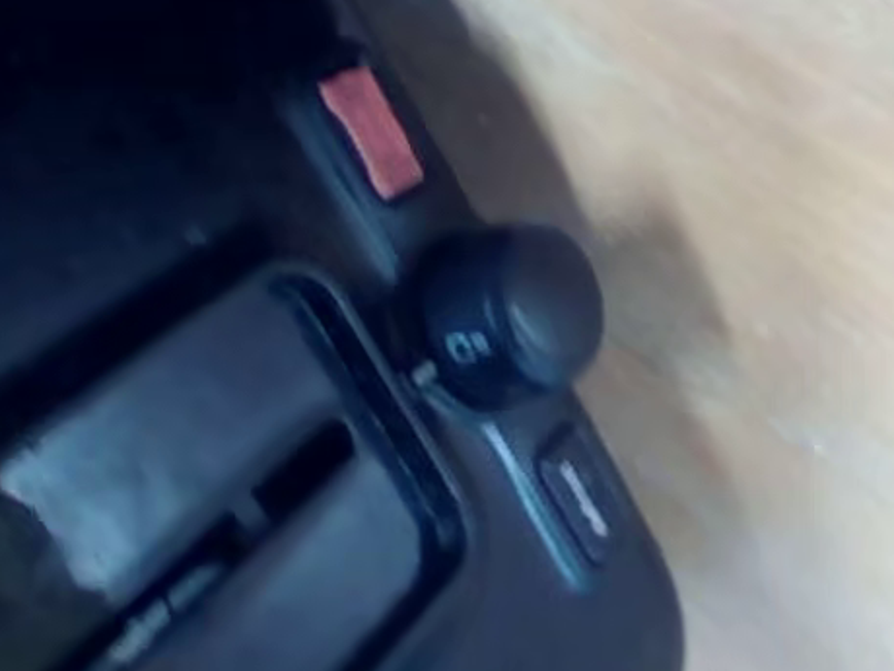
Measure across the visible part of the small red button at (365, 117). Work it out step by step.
Actual span ≈ 2.7 cm
Edge pixels: (338, 72), (408, 191)
Apparent span = sqrt((408 - 338)^2 + (191 - 72)^2) = 138 px
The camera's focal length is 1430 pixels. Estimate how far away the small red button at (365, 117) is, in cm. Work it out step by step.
Depth = focal length * actual span / apparent span = 1430 * 2.7 / 138 = 28.0 cm
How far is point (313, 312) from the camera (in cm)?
26.7
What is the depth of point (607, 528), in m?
0.314
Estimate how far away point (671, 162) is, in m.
0.324
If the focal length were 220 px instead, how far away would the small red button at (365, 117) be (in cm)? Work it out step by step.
Depth = focal length * actual span / apparent span = 220 * 2.7 / 138 = 4.3 cm
